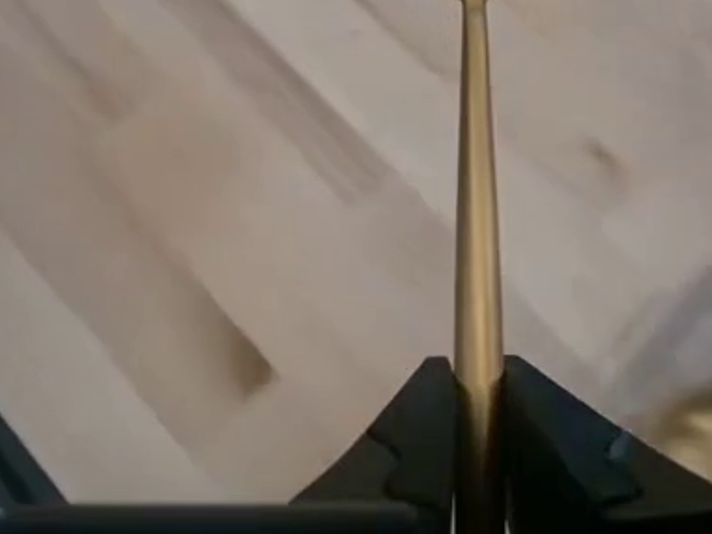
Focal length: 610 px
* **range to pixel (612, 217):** 24.9 cm.
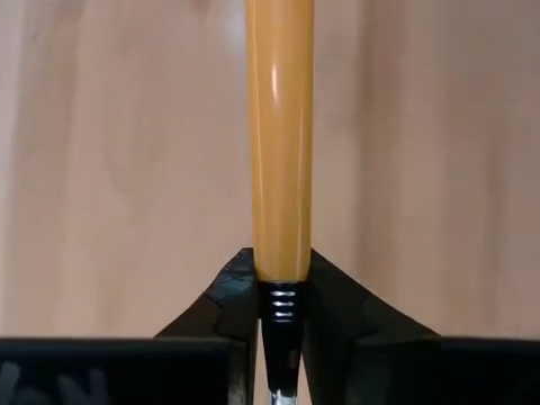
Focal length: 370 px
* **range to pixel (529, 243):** 20.0 cm.
